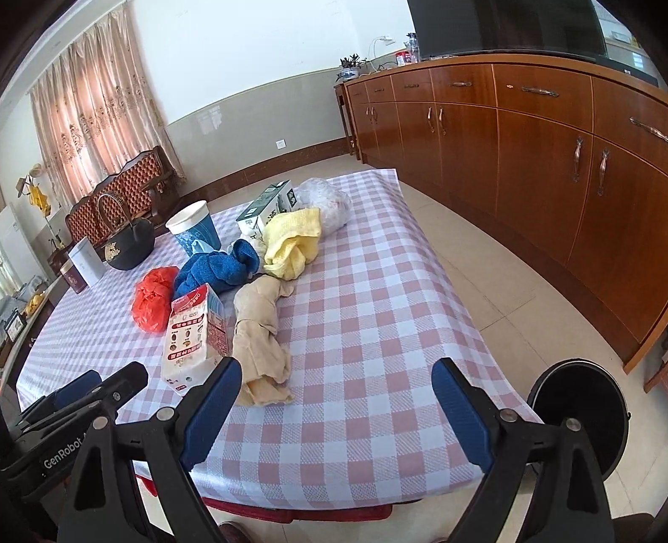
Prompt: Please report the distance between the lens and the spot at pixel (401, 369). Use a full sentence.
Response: The distance from the camera to the spot at pixel (401, 369) is 16.4 cm.

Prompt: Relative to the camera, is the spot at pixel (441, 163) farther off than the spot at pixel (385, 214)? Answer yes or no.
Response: yes

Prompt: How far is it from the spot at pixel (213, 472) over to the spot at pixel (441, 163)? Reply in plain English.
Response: Straight-line distance, the spot at pixel (213, 472) to the spot at pixel (441, 163): 134.3 cm.

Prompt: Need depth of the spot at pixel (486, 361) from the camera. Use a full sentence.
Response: In this image, the depth of the spot at pixel (486, 361) is roughly 17.0 cm.

